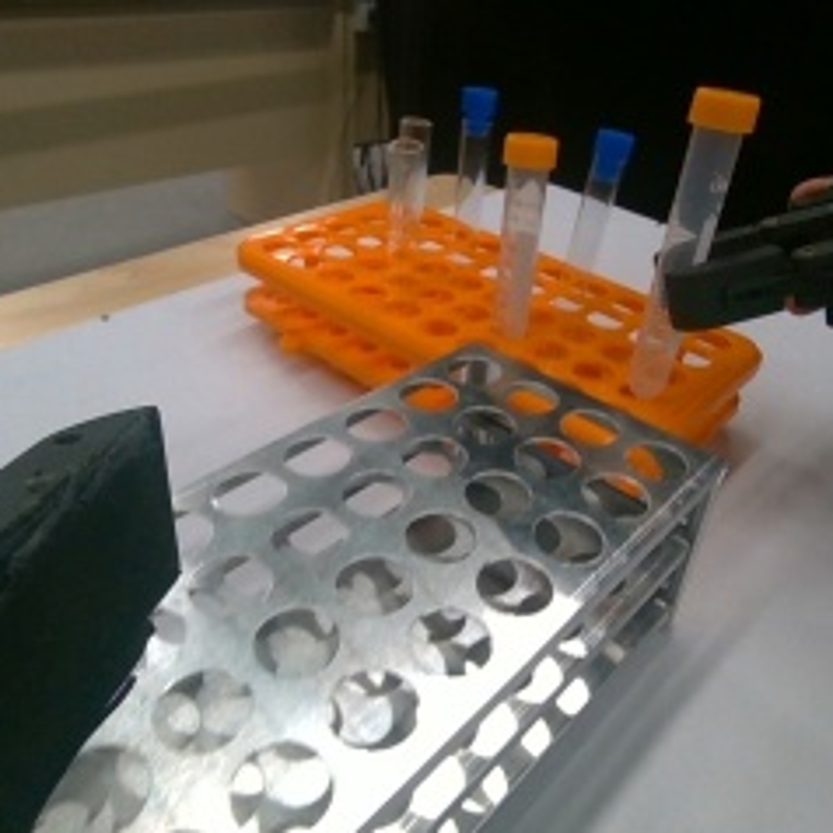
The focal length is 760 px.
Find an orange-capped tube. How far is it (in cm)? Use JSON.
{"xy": [726, 110], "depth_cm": 24.4}
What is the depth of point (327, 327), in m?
0.383
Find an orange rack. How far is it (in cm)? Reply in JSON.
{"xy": [365, 306], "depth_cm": 34.5}
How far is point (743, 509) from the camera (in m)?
0.327
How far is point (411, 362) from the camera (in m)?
0.330
